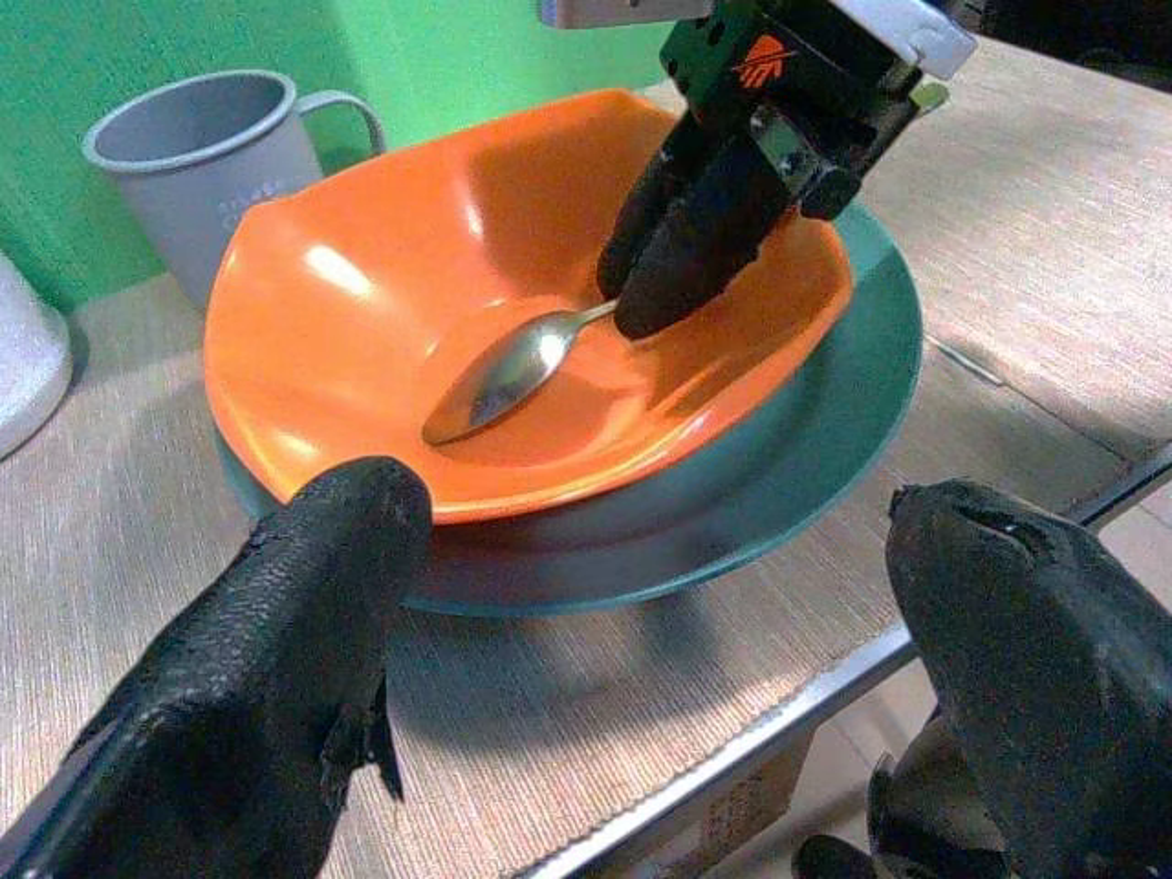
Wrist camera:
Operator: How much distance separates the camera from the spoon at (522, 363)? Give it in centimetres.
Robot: 25.0 cm.
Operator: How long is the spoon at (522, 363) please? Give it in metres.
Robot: 0.069 m.
